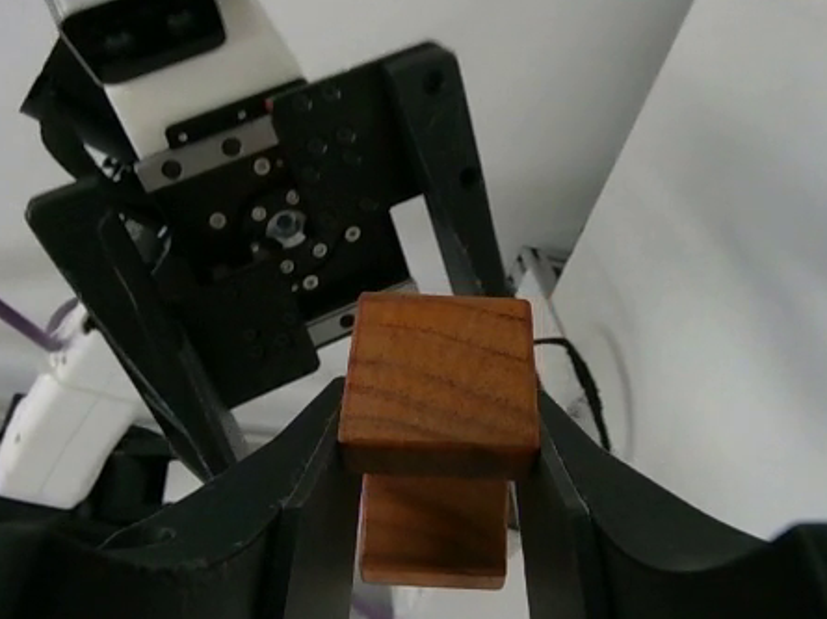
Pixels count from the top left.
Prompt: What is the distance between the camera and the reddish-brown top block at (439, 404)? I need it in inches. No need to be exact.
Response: ~4 in.

